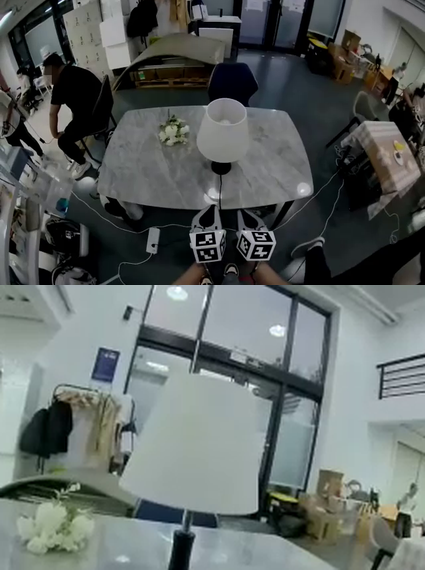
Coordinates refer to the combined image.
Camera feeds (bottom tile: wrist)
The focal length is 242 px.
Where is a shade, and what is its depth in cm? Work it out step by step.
Location: (197, 447)
Edges: (187, 509), (204, 374)
Size in the image = √((204 - 187)² + (509 - 374)²) = 136 px
True size ≈ 17.2 cm
Depth = focal length × true size / size in the image = 242 × 17.2 / 136 = 30.6 cm
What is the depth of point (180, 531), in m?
0.376
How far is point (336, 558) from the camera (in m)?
2.838
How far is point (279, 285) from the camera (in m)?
3.953
